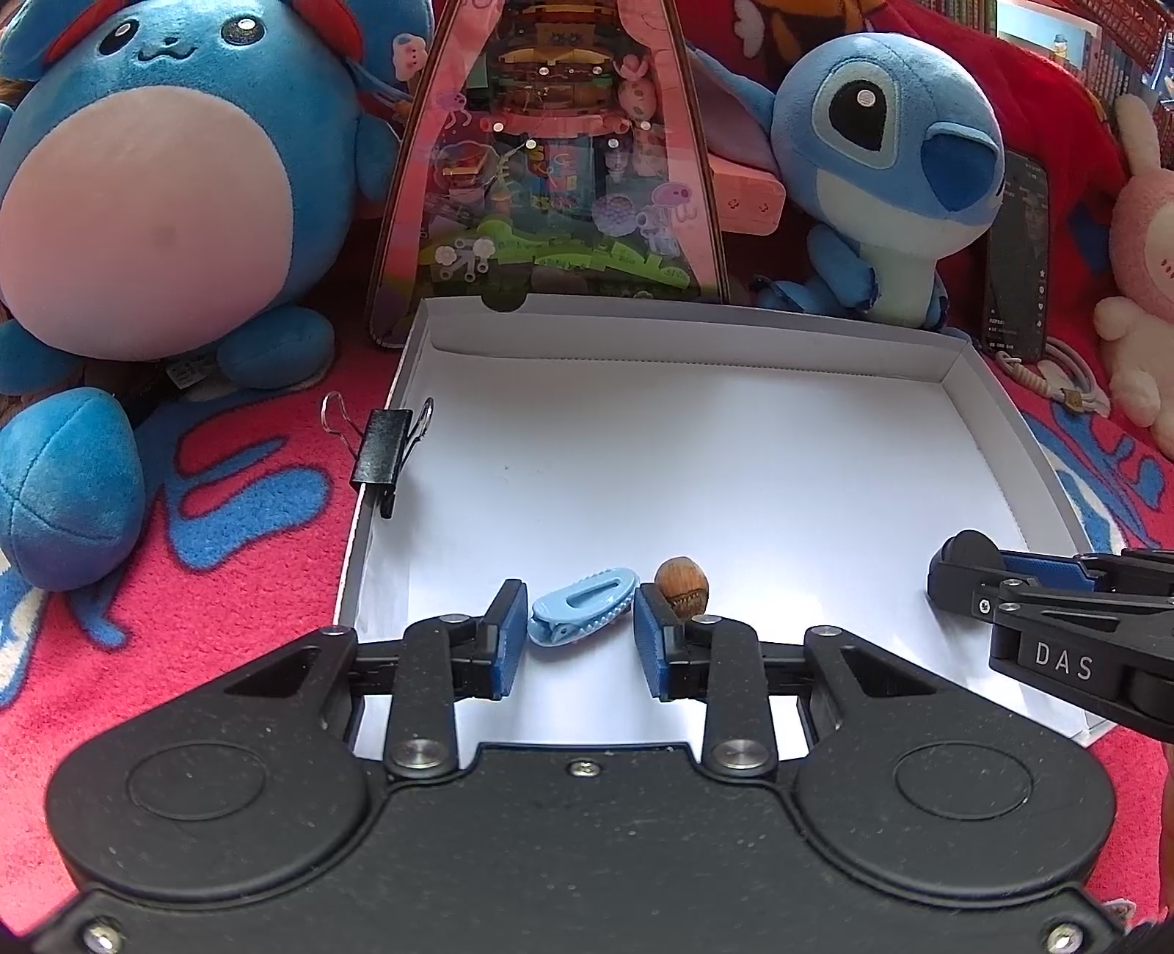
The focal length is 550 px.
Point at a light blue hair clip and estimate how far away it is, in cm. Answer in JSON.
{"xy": [580, 615], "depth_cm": 15.9}
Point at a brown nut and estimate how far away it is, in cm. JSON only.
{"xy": [682, 584], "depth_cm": 16.5}
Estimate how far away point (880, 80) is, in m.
0.173
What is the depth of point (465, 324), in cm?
24.2
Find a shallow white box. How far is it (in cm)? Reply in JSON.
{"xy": [982, 412], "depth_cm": 24.5}
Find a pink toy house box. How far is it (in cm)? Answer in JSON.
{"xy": [547, 162], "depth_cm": 21.0}
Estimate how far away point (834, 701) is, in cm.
7.2
